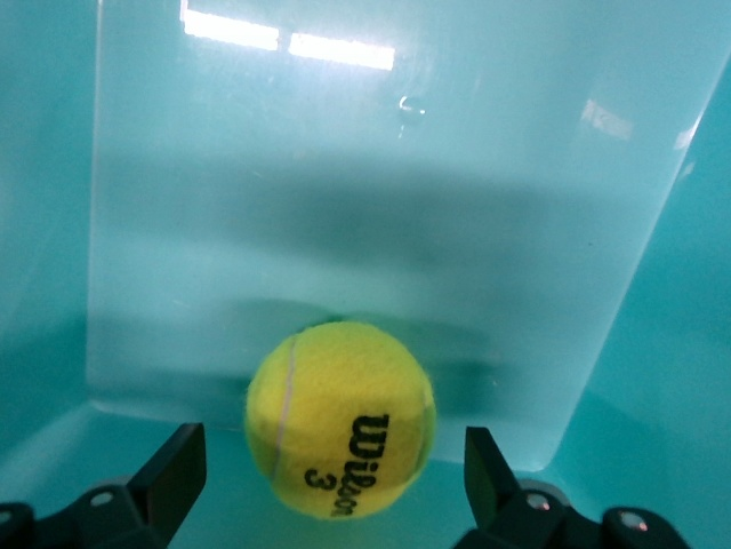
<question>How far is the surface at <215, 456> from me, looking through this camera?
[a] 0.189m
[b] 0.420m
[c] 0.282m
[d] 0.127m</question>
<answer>[a]</answer>
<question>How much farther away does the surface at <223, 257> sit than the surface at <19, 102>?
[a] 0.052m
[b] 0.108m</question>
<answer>[a]</answer>
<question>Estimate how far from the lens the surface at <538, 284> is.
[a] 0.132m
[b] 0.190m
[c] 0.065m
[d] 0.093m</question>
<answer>[b]</answer>
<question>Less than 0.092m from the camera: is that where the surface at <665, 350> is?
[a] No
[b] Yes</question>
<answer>[a]</answer>
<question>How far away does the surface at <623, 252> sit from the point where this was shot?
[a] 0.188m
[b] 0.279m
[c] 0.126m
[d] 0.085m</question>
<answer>[a]</answer>
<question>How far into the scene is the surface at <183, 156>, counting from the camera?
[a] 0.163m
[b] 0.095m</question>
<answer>[a]</answer>
